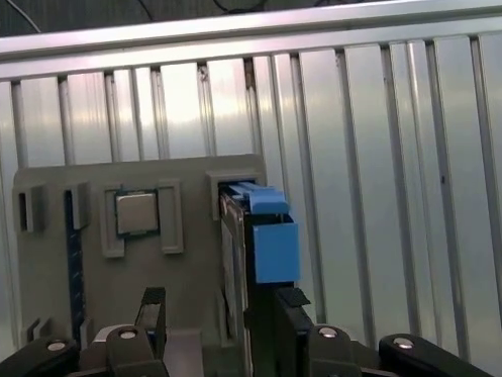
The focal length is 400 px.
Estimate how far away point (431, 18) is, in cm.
35.1
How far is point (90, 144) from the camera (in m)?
0.34
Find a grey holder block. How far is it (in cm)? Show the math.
Position in the image: (169, 188)
Opposite edges: (168, 179), (172, 253)
Size in pixels = sqrt((172 - 168)^2 + (253 - 179)^2) = 74 px
Actual size: about 6.0 cm
Distance = focal length * actual size / size in pixels = 400 * 6.0 / 74 = 32.4 cm
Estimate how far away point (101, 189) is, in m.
0.32
